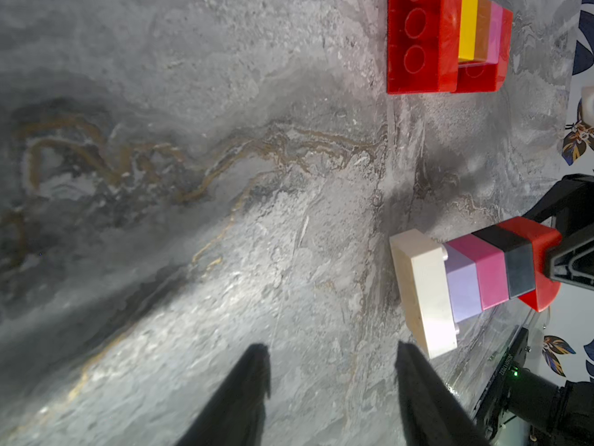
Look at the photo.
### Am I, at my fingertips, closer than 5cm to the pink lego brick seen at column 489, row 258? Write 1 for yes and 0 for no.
0

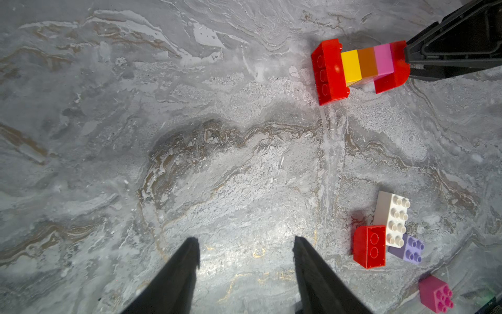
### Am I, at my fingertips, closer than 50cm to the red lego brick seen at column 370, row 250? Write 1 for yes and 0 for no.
1

